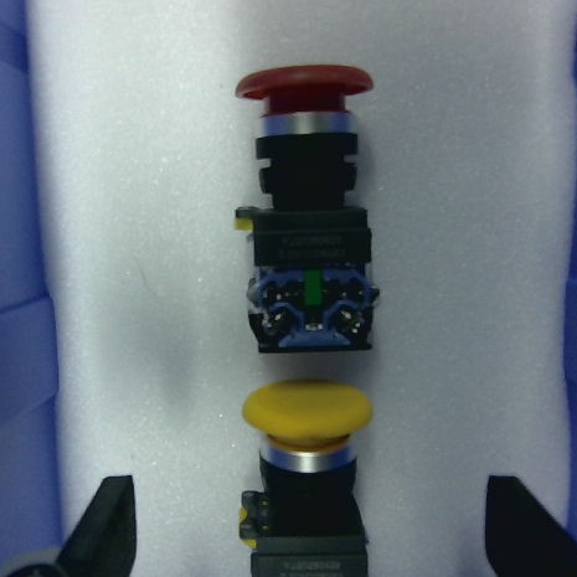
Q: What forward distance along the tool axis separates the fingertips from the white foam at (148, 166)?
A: About 3.6cm, forward only.
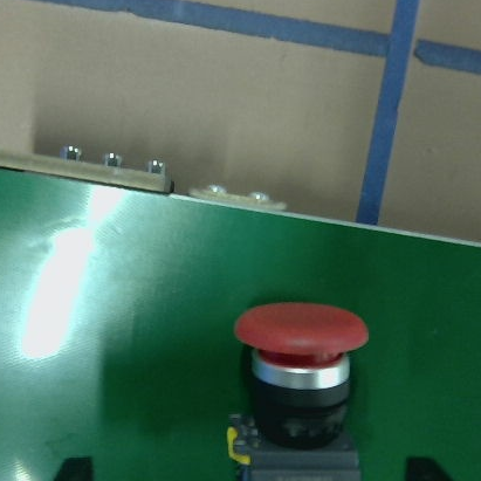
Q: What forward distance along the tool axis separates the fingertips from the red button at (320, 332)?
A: About 1.3cm, forward only.
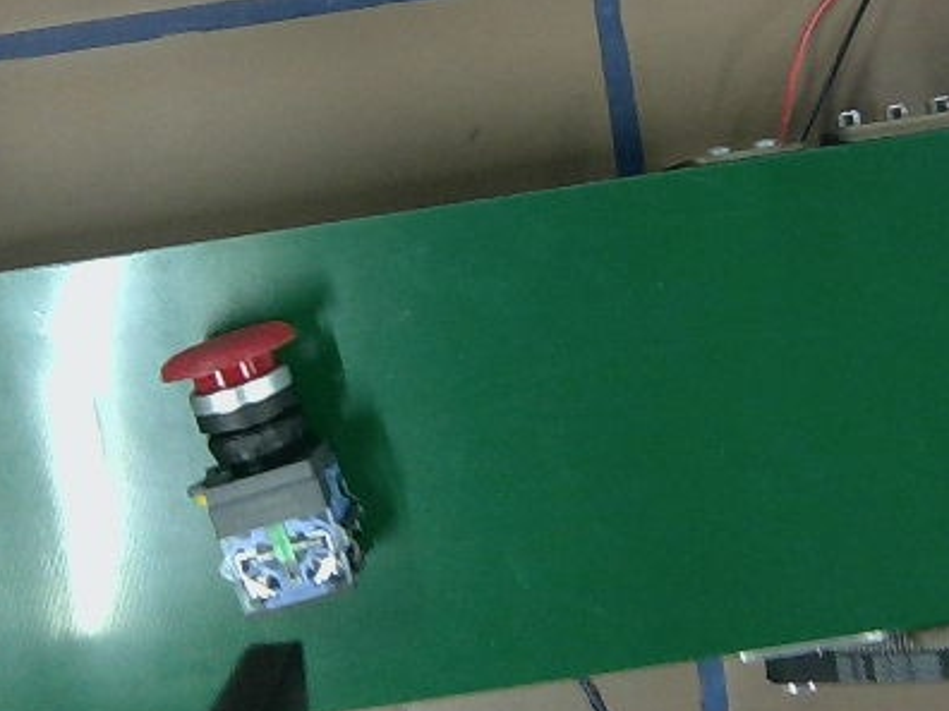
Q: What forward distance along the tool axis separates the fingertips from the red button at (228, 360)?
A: About 16.5cm, forward only.
